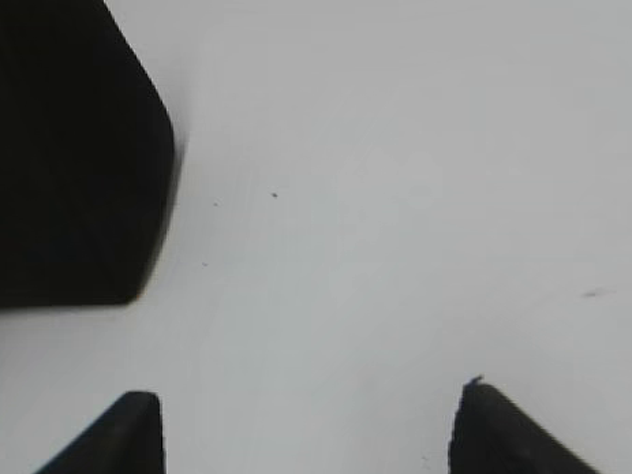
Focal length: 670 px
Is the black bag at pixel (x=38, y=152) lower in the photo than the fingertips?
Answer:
no
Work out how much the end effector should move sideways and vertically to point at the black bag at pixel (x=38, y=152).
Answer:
13.0 centimetres left / 0.2 centimetres up
